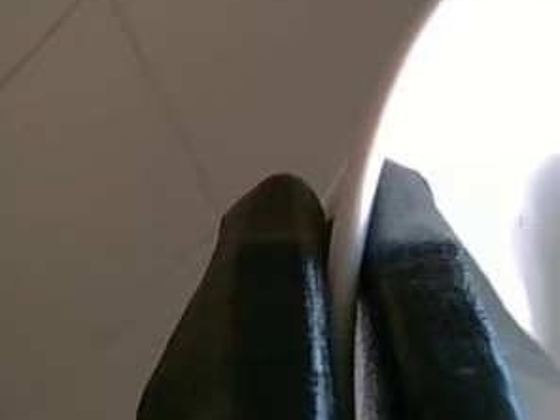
distant one of the point at <506, 156>, the point at <362, 332> - the point at <506, 156>
the point at <504, 328> camera range - 66 mm
closest between the point at <76, 82> and the point at <386, 212> - the point at <386, 212>
range to the point at <29, 95> - 469 mm
